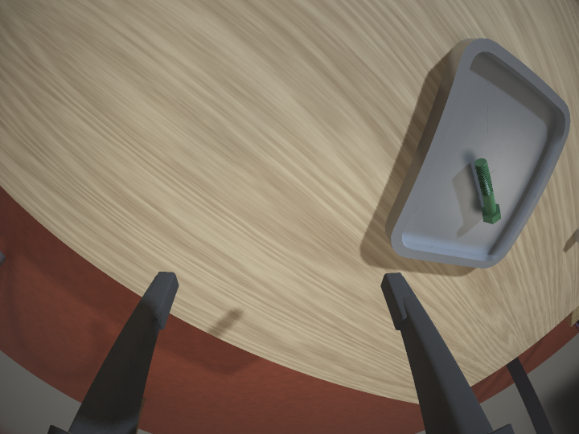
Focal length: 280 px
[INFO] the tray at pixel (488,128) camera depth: 12 centimetres
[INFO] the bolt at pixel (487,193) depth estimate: 13 centimetres
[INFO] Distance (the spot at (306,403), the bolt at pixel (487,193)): 223 centimetres
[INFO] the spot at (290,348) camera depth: 22 centimetres
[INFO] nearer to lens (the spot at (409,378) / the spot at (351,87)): The spot at (351,87)
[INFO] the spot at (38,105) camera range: 10 centimetres
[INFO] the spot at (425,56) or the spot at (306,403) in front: The spot at (425,56)
